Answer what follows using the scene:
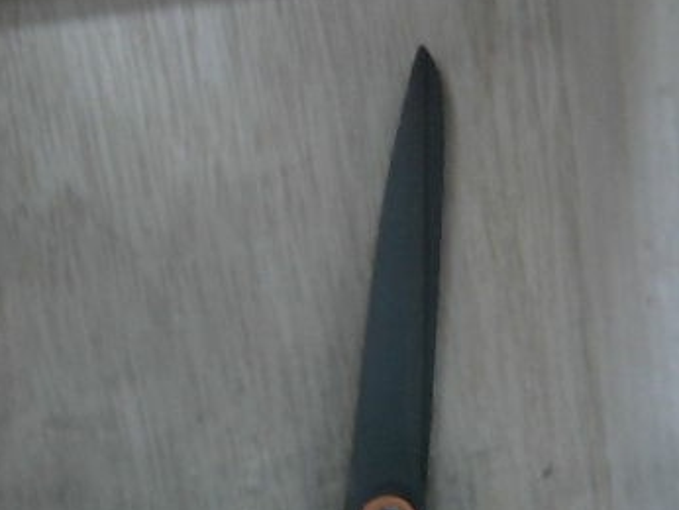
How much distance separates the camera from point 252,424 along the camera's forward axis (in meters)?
0.159

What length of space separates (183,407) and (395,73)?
0.223ft

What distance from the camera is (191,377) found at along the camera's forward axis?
0.157 meters

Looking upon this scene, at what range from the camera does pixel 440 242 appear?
0.529 ft

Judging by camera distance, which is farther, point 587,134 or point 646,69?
point 587,134

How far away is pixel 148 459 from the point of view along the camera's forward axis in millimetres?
157

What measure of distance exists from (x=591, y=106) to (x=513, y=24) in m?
0.020

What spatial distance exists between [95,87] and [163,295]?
36 mm

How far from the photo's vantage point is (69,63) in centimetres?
15.2

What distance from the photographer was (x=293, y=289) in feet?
0.520

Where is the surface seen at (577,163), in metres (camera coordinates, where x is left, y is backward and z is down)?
(-0.041, -0.162, -0.016)

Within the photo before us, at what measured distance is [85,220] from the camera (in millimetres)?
154

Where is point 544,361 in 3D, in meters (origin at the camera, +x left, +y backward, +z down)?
(-0.037, -0.165, 0.019)

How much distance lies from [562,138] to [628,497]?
0.064 metres

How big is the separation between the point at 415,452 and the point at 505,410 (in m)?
0.019

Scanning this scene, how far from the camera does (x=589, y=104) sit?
155 millimetres

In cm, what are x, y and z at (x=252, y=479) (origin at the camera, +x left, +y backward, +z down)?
(1.6, -15.9, 4.0)

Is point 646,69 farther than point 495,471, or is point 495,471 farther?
point 495,471

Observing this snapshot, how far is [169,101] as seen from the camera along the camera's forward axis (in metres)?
0.154

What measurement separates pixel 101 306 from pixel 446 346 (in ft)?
0.200
